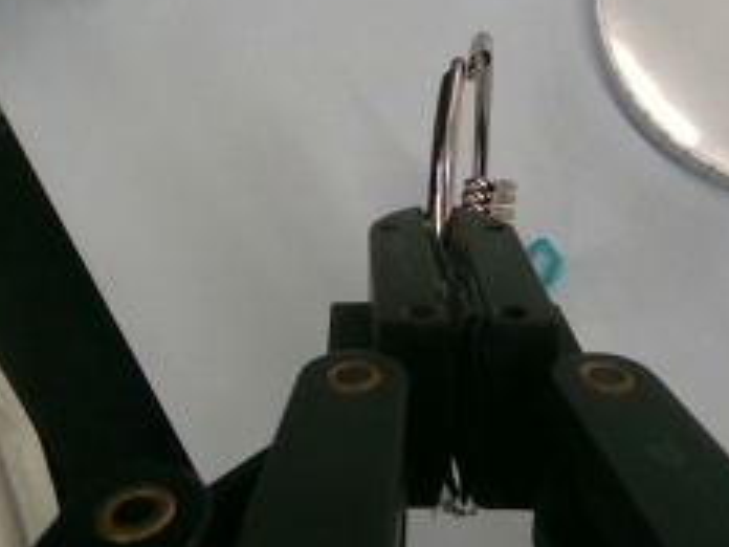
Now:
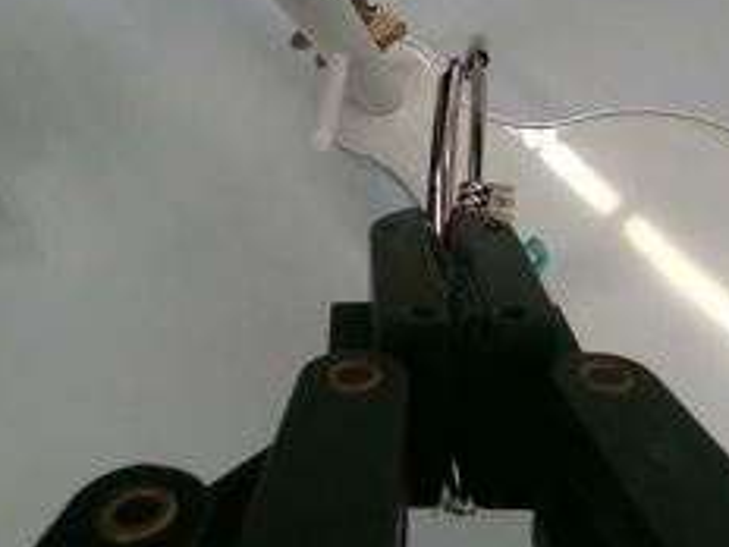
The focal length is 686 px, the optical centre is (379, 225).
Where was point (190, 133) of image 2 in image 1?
out of view
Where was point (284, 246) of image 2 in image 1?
out of view
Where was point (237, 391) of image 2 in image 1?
[368, 78]
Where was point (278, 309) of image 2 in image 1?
out of view
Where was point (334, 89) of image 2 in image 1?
out of view
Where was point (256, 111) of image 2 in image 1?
out of view
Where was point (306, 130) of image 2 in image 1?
out of view
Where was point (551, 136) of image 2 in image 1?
out of view
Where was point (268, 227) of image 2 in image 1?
out of view
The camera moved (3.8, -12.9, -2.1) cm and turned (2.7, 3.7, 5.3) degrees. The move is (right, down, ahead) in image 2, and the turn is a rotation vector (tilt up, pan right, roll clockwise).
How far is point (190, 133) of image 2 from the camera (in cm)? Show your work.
In image 1: out of view, so can't triangulate
Depth ≈ 35.1 cm
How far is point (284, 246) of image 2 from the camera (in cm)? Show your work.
In image 1: out of view, so can't triangulate
Depth ≈ 33.0 cm
